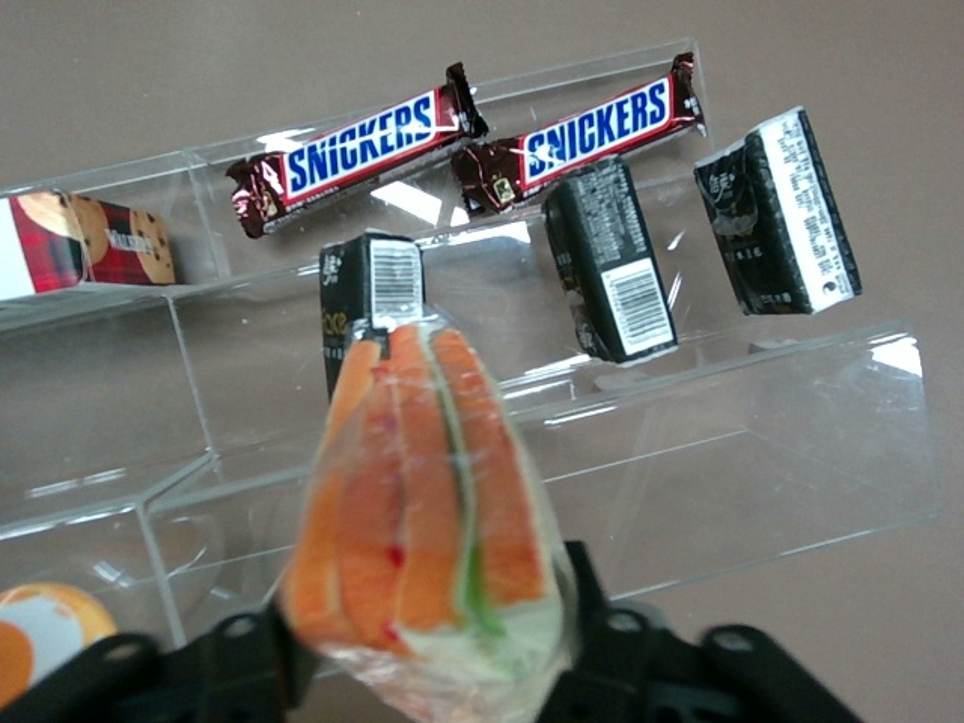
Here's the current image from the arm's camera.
### How would the gripper need to translate, in its own coordinates, for its tips to touch the sandwich at column 424, row 514?
0.1 in left, 1.0 in up, 1.2 in back.

